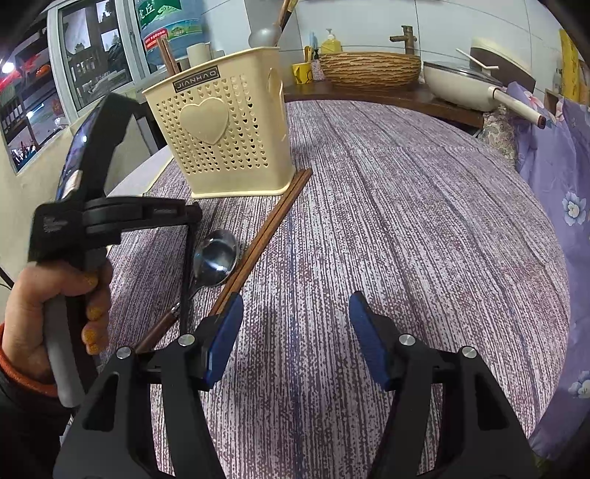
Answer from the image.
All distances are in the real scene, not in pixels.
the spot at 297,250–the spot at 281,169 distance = 0.096m.
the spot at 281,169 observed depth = 0.233m.
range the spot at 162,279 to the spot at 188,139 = 0.146m.
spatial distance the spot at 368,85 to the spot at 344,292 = 0.713m.
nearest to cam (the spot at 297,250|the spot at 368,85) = The spot at 297,250.
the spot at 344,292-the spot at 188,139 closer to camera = The spot at 344,292.
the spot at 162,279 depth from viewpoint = 0.184m.
